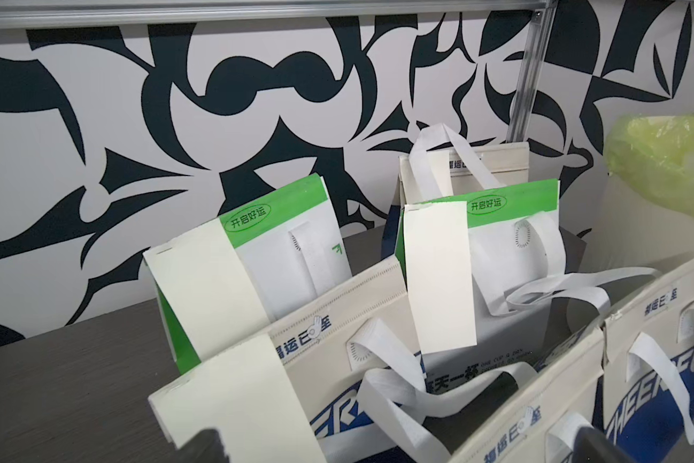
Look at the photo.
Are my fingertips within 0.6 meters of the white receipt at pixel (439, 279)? Yes.
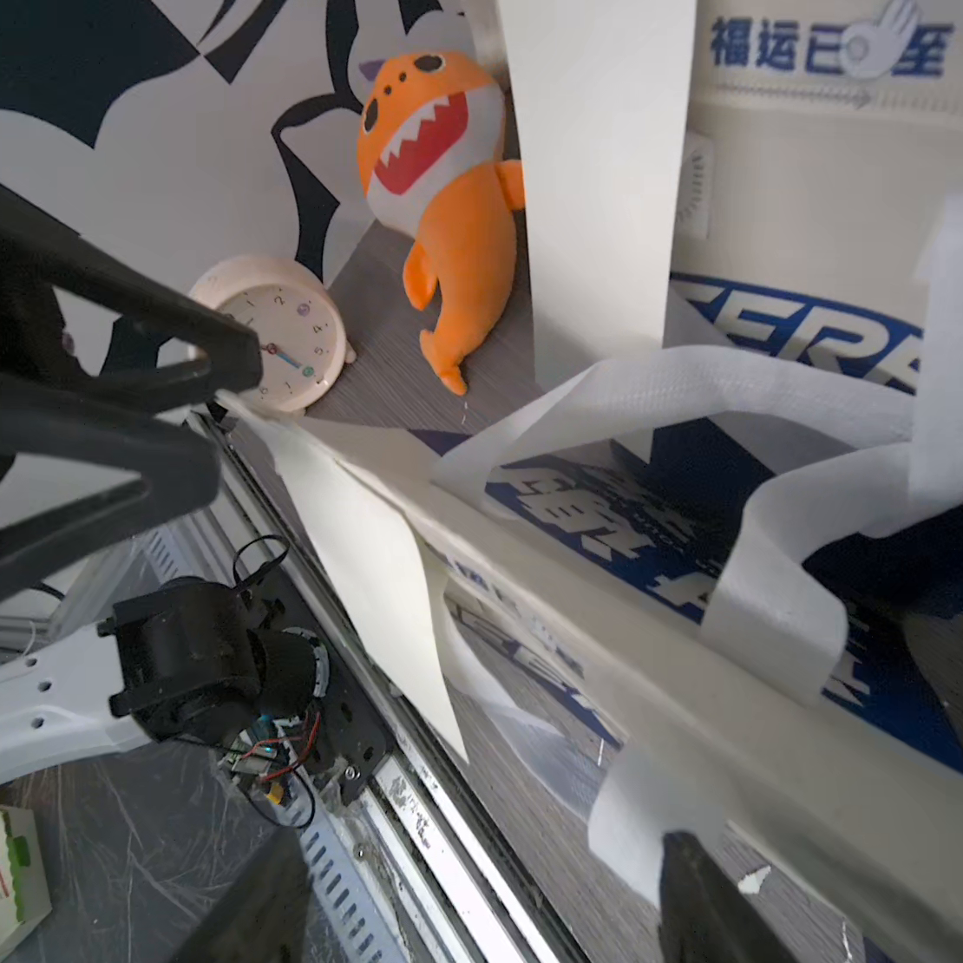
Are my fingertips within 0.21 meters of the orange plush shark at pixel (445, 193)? No.
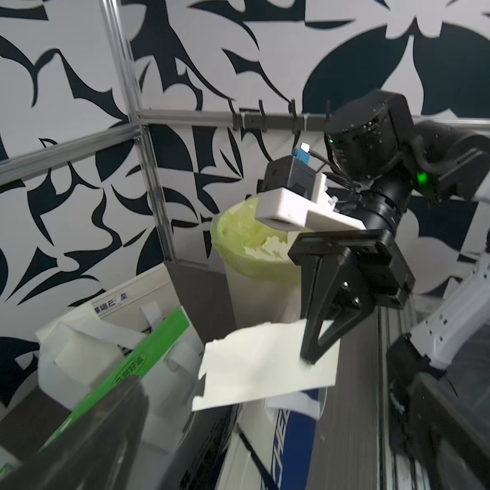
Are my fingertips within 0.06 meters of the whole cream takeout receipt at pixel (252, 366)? No.
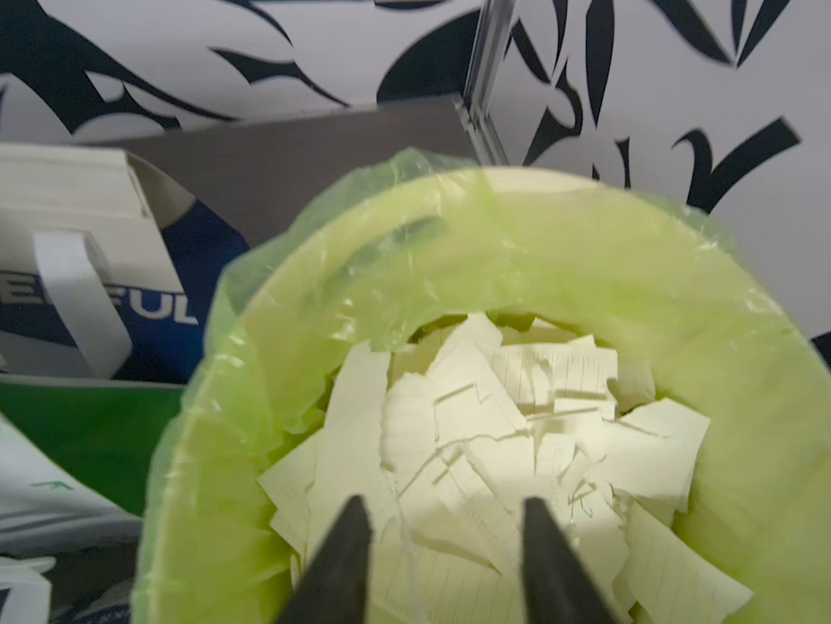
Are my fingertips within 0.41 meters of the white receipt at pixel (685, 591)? Yes.
